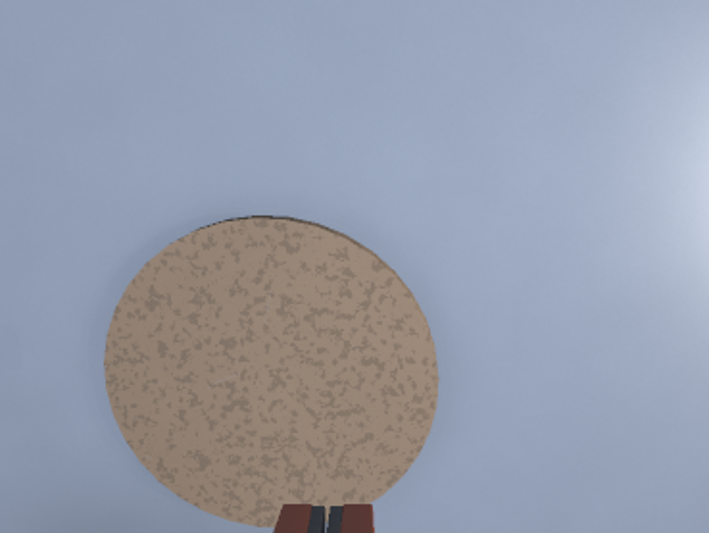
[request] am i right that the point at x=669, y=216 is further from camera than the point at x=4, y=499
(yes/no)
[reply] No.
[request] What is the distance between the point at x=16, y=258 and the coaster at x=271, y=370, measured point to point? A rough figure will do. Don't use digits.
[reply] Eight centimetres.
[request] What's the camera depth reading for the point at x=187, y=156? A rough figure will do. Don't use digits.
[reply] Sixteen centimetres.
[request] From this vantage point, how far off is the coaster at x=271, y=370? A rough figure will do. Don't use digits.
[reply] Seventeen centimetres.
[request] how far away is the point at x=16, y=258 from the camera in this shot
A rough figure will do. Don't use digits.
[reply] Seventeen centimetres.
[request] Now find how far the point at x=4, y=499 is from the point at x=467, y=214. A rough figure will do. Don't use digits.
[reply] Sixteen centimetres.
